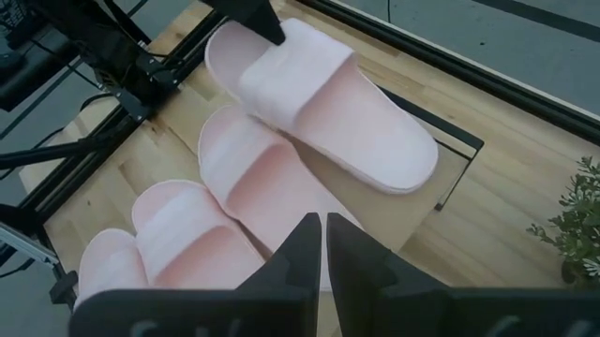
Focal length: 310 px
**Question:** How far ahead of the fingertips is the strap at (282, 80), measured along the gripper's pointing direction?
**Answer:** 19.3 cm along the approach axis.

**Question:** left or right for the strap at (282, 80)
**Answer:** I'd say left.

